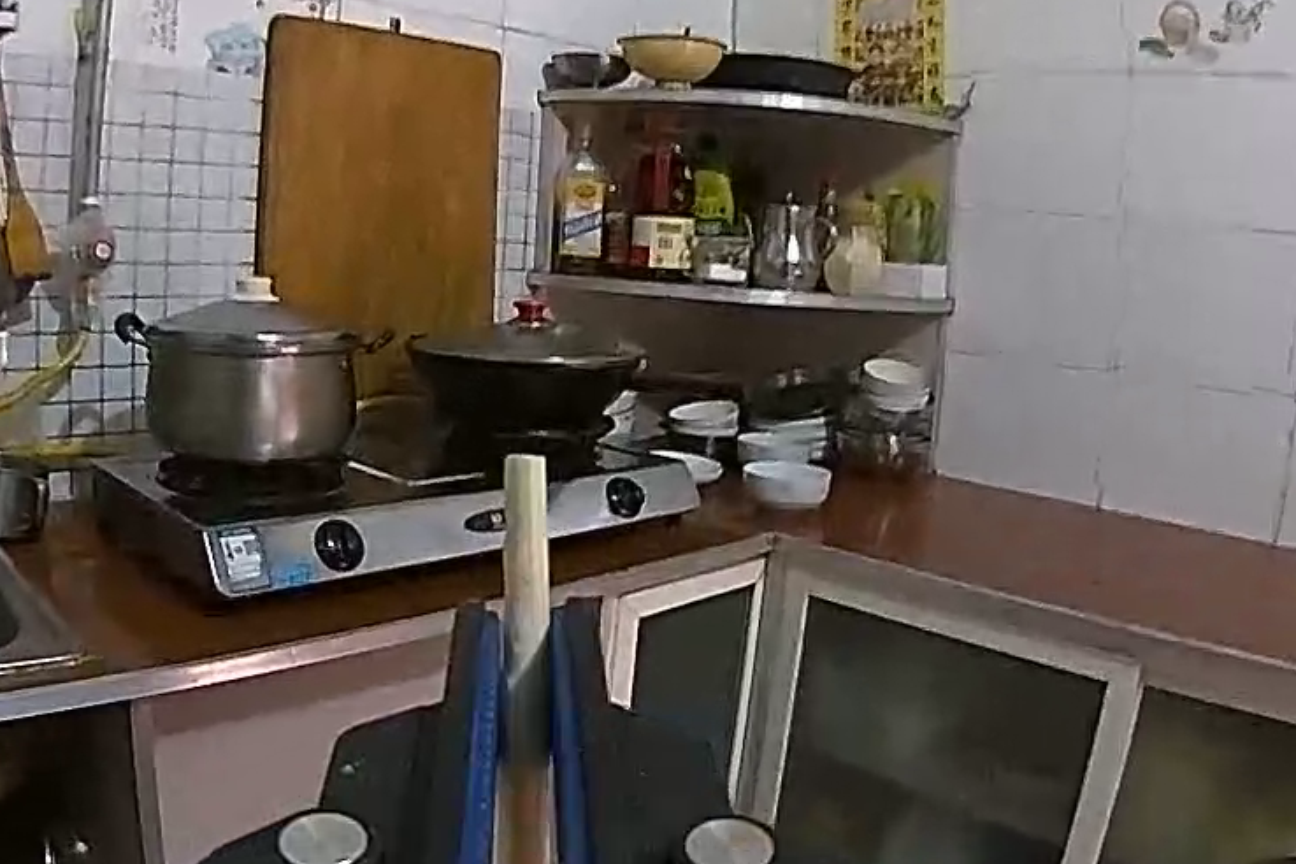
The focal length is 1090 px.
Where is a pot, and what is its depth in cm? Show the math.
Pixel: (253, 380)
Edges: (237, 288), (290, 463)
Apparent span = √((290 - 237)² + (463 - 288)²) = 183 px
Physical span ≈ 20.7 cm
Distance from the camera = focal length · physical span / apparent span = 1090 · 20.7 / 183 = 123.3 cm
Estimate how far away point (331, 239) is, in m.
1.60
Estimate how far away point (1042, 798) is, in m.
1.17
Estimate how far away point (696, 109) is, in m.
1.78
